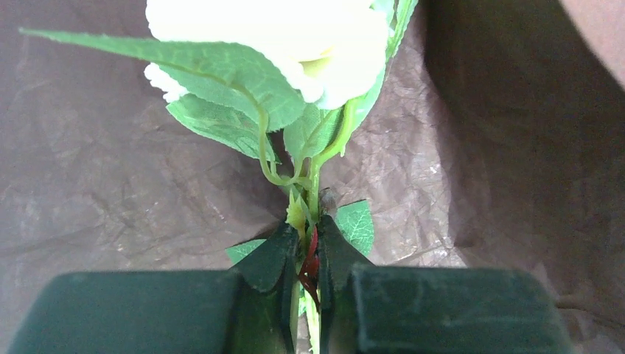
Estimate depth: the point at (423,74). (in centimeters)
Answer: 12.1 centimeters
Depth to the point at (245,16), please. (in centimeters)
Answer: 7.4 centimeters
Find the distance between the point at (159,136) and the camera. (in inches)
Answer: 4.7 inches
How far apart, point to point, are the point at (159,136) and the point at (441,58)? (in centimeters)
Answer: 10.7 centimeters
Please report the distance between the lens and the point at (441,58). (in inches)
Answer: 4.4 inches
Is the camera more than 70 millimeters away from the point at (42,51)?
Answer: Yes
